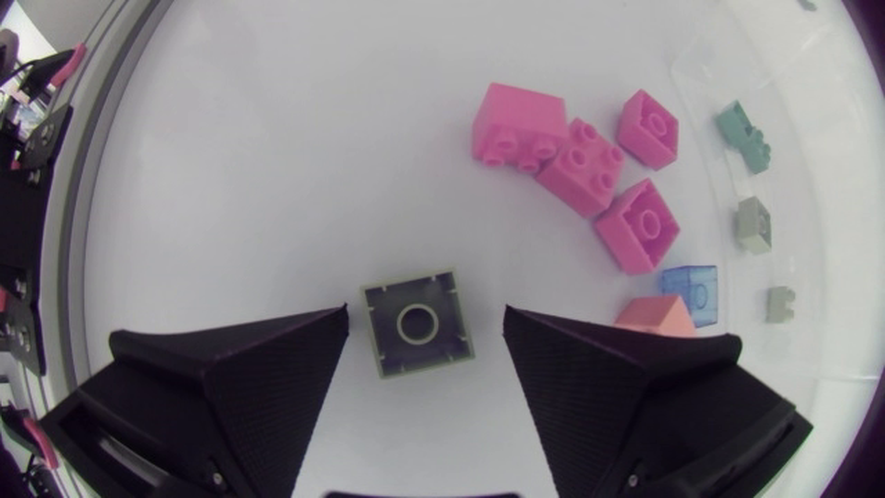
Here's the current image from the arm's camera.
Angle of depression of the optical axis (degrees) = 78
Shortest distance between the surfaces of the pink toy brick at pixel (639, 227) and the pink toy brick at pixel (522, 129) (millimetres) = 33
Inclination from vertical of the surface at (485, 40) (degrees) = 90
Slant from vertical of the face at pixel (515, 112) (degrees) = 89
